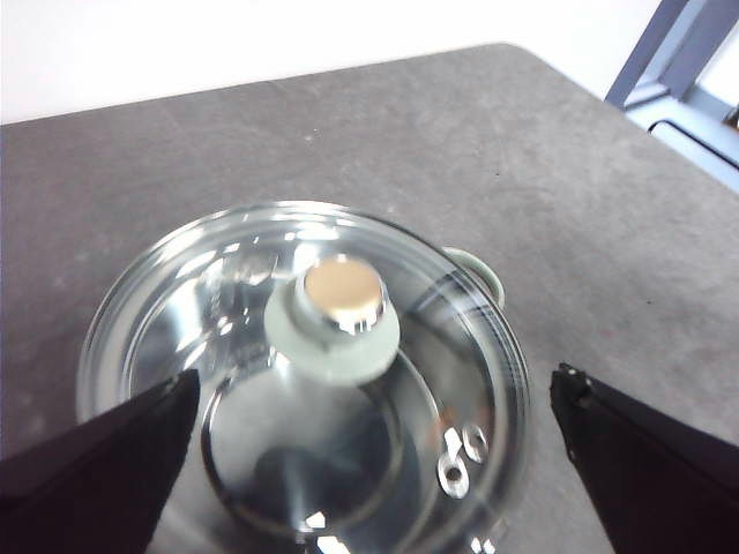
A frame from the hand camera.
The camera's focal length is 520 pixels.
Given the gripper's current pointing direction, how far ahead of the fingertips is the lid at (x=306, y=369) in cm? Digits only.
11.0
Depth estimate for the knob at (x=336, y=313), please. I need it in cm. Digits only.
25.0
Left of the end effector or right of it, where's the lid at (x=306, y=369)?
left
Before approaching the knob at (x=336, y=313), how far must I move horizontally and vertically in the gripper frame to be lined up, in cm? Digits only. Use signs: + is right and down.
(-2.0, 3.2)
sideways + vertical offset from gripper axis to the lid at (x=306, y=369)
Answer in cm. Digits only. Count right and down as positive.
(-3.5, 6.1)
